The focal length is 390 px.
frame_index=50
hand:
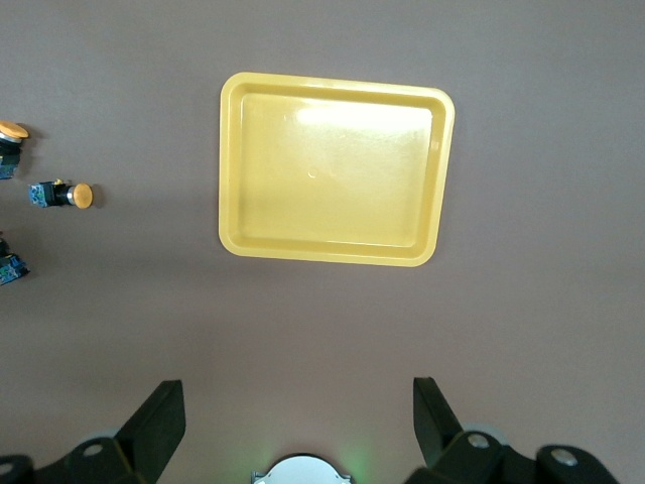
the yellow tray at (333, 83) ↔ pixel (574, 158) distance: 15.3 in
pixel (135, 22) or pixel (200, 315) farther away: pixel (200, 315)
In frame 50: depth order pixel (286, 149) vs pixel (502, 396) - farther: pixel (502, 396)
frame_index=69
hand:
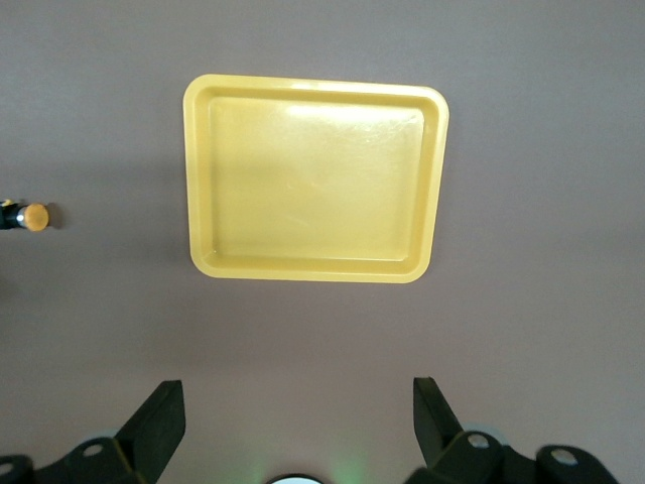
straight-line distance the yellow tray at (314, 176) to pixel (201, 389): 15.2 in
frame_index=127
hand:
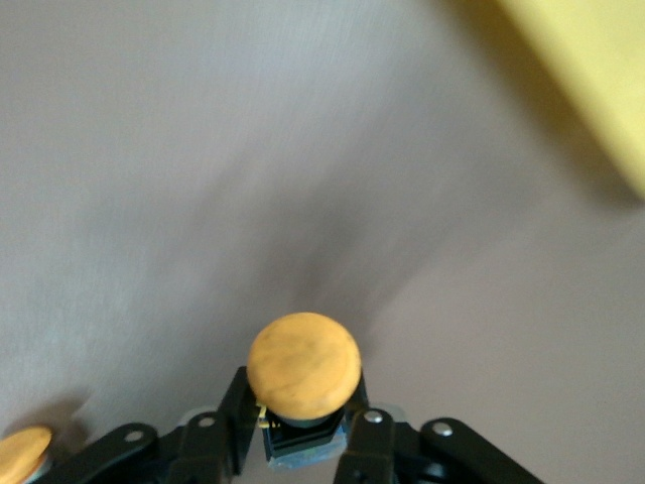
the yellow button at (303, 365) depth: 4.8 in
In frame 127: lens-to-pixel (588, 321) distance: 9.1 in
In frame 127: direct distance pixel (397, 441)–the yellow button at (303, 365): 1.4 in
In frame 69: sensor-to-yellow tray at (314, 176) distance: 21.1 in
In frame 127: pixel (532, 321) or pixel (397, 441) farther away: pixel (532, 321)
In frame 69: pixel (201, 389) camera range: 24.6 in
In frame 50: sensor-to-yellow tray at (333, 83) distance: 21.6 in
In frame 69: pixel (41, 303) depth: 22.6 in
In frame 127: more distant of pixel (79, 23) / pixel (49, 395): pixel (49, 395)
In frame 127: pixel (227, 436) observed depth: 4.5 in
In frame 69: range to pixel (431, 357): 24.5 in
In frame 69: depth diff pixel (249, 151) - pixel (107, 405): -4.2 in
